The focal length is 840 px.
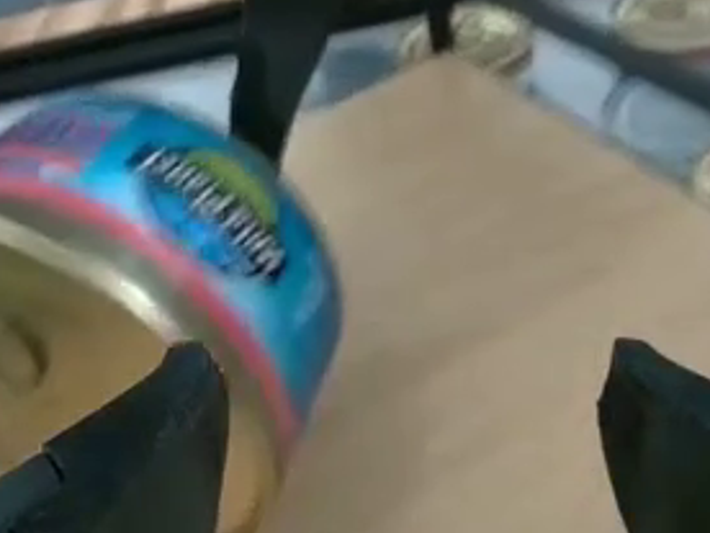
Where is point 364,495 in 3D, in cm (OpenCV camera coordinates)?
(0.2, 4.5, 16.6)

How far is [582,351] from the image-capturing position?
7.17 inches

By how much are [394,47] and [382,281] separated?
38.8 centimetres

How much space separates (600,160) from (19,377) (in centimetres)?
16.3

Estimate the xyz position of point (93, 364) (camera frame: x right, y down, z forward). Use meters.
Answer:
(-0.039, 0.015, 0.124)

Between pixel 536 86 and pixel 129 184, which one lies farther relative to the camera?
pixel 536 86

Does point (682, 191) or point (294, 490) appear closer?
point (294, 490)

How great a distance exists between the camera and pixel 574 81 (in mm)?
534

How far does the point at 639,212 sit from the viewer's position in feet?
0.695

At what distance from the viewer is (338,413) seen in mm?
183

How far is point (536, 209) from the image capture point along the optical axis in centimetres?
22.0

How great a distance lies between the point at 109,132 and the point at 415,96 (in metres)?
0.159

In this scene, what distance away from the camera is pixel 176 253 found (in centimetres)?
11.8

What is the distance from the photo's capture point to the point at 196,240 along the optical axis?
4.81 inches

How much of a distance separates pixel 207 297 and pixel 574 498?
0.269ft

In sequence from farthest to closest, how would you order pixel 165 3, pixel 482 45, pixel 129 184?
pixel 165 3, pixel 482 45, pixel 129 184

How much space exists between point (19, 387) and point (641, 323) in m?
0.128

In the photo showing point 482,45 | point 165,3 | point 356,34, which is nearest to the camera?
point 482,45

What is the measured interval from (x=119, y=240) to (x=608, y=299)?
4.71 inches

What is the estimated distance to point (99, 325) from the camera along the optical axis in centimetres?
11.7

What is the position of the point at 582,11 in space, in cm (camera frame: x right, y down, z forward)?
(16.2, -18.2, 59.3)

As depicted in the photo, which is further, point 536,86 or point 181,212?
point 536,86

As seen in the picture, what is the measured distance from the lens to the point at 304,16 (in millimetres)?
151
